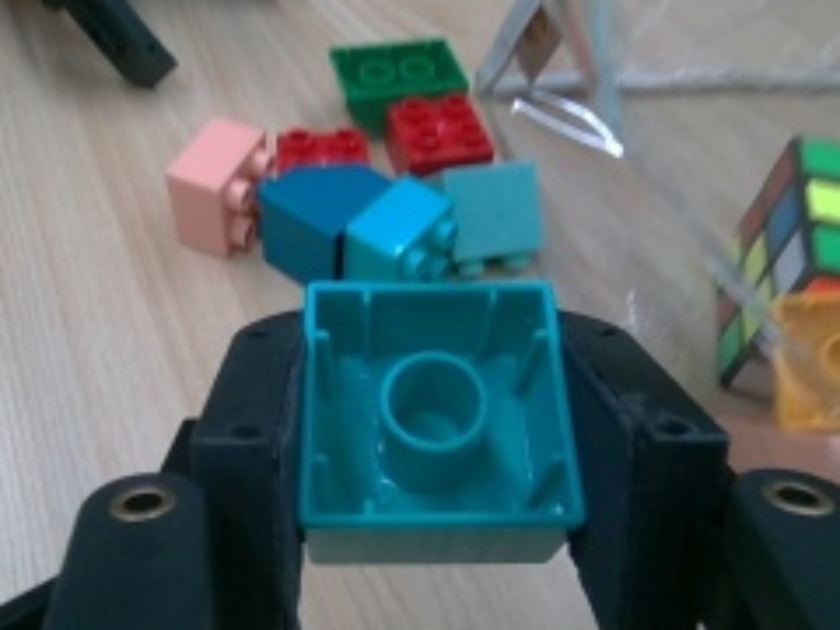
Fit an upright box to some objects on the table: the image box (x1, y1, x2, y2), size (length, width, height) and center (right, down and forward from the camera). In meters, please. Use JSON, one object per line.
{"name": "blue toy brick", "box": [259, 164, 388, 284], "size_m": [0.031, 0.030, 0.032], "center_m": [-0.032, -0.027, 0.243]}

